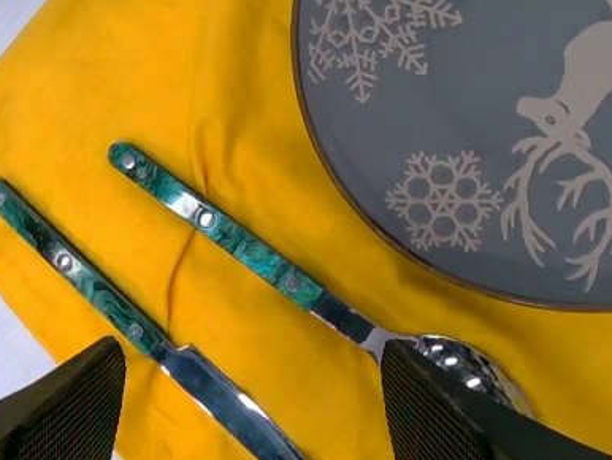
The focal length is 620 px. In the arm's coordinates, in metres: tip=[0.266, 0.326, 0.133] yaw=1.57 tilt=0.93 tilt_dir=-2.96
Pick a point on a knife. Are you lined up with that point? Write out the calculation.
Knife: at (218, 395)
Spot straight below the gripper: (318, 329)
Offset right in the picture ≈ -0.044 m
Offset up in the picture ≈ -0.029 m
Picture right, in the arm's axes = (cos(yaw), sin(yaw)) = (cos(1.57), sin(1.57)) = (0.001, 1.000)
Picture up, in the arm's axes = (-sin(yaw), cos(yaw)) = (-1.000, 0.001)
Move = offset right · picture right + offset up · picture up = -0.044 · (0.001, 1.000) + (-0.029) · (-1.000, 0.001) = (0.029, -0.044) m
New position = tip + move = (0.266, 0.326) + (0.029, -0.044) = (0.295, 0.282) m
Distance to move = √(0.029² + (-0.044)²) = 0.053 m
Lined up (within 0.02 m)? 0.053 ≥ 0.02, so no
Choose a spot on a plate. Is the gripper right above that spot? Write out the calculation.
Plate: at (531, 72)
Spot straight below the gripper: (318, 329)
Offset right in the picture ≈ 0.083 m
Offset up in the picture ≈ 0.100 m
Picture right, in the arm's axes = (cos(yaw), sin(yaw)) = (cos(1.57), sin(1.57)) = (0.001, 1.000)
Picture up, in the arm's axes = (-sin(yaw), cos(yaw)) = (-1.000, 0.001)
Move = offset right · picture right + offset up · picture up = 0.083 · (0.001, 1.000) + 0.100 · (-1.000, 0.001) = (-0.100, 0.083) m
New position = tip + move = (0.266, 0.326) + (-0.100, 0.083) = (0.166, 0.409) m
Distance to move = √((-0.100)² + 0.083²) = 0.130 m
Lined up (within 0.02 m)? 0.130 ≥ 0.02, so no
